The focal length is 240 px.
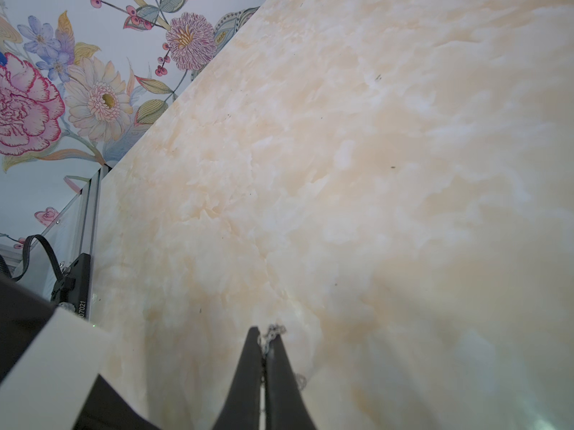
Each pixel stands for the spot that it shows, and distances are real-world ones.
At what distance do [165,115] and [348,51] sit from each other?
31.6 centimetres

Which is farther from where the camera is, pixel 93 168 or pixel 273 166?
pixel 93 168

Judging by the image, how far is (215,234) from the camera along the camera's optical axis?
216 millimetres

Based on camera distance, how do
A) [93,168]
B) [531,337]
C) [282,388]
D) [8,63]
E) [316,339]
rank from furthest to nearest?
[93,168] → [8,63] → [316,339] → [531,337] → [282,388]

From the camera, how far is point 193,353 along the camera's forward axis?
0.573 feet

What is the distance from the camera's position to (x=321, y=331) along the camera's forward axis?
142 millimetres

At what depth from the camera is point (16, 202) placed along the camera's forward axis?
418 millimetres

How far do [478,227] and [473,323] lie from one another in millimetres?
43

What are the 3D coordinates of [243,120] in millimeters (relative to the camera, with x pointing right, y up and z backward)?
(-51, 102, -270)

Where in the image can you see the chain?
(274,330)

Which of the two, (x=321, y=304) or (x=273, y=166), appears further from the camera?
(x=273, y=166)

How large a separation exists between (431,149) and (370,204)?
0.153 ft

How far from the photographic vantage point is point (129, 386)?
0.620 ft

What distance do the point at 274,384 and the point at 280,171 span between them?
0.162m

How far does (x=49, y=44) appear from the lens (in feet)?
1.061

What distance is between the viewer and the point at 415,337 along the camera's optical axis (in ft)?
0.402

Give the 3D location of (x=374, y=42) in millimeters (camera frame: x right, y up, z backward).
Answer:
(78, 144, -220)

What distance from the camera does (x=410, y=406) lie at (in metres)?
0.114
